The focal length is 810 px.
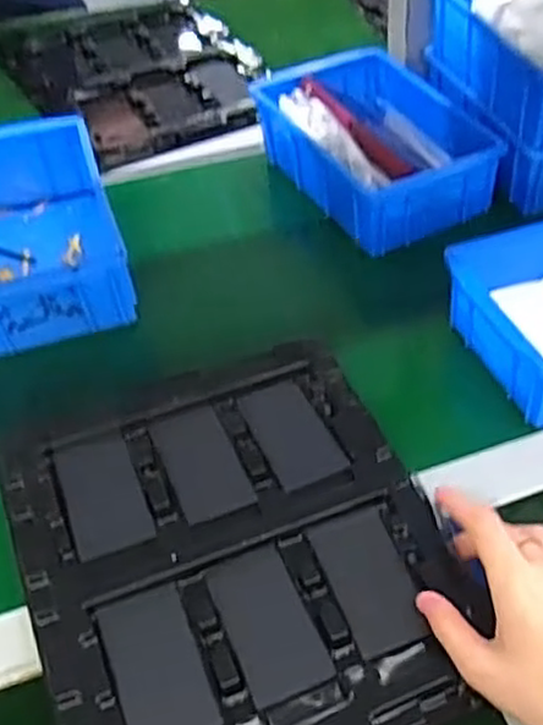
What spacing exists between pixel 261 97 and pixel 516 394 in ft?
1.203

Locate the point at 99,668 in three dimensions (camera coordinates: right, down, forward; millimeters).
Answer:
(-85, 156, 411)

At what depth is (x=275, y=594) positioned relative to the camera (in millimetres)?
433

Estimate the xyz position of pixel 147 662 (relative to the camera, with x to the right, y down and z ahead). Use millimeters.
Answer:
(-62, 155, 412)

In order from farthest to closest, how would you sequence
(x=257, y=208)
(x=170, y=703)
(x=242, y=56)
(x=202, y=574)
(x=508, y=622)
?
(x=242, y=56)
(x=257, y=208)
(x=202, y=574)
(x=170, y=703)
(x=508, y=622)

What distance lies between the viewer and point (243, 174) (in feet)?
2.559

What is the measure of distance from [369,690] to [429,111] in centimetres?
51.9

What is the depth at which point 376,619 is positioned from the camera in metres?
0.413

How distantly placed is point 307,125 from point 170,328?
20.7 cm

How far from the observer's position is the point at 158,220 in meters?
0.757

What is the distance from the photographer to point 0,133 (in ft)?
2.398

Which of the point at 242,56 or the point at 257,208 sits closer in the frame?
the point at 257,208

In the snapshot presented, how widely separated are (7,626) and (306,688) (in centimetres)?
16.5

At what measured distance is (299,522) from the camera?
465 mm

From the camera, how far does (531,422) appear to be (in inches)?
20.37

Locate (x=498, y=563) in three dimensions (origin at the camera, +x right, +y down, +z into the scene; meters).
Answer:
(0.109, 0.096, 0.366)

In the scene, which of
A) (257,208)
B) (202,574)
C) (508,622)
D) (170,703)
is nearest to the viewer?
(508,622)

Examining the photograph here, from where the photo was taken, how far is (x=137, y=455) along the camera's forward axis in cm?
51.7

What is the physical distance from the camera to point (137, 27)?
0.965 meters

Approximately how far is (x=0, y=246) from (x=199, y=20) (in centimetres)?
40.8

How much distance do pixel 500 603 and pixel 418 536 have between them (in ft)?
0.293

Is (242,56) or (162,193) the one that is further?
(242,56)

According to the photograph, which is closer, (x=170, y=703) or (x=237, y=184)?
(x=170, y=703)
